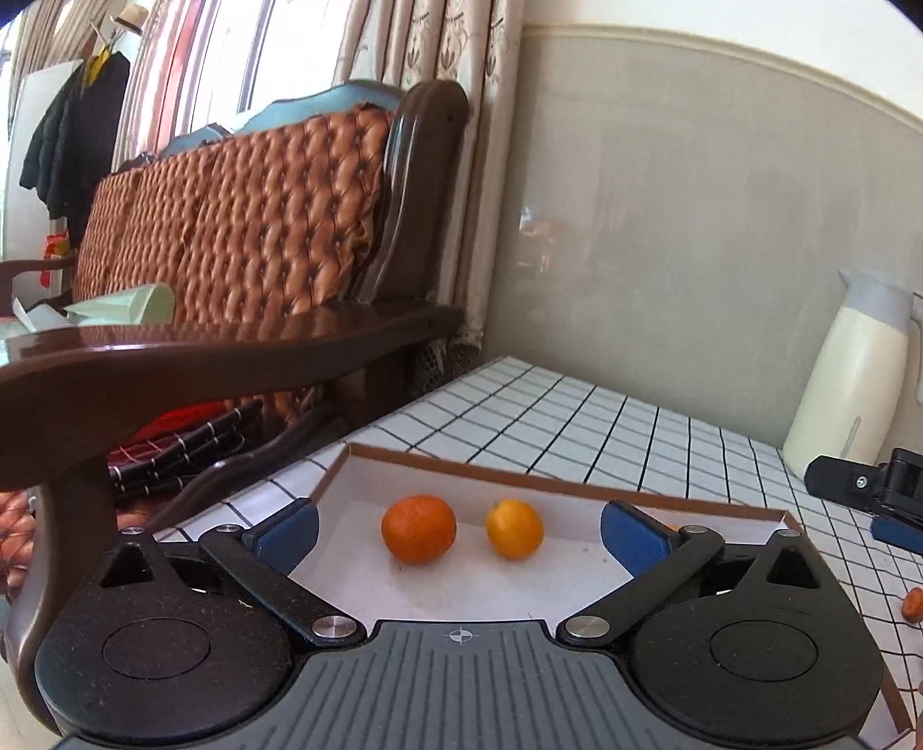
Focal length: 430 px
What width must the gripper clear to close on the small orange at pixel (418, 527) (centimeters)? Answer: Maybe 4.2 centimeters.
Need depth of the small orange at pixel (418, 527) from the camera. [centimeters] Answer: 22.3 centimeters.
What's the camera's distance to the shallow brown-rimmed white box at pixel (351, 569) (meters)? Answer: 0.225 meters from the camera.
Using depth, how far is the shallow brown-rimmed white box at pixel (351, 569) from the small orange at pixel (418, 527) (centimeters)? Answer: Straight line: 4.8 centimeters.
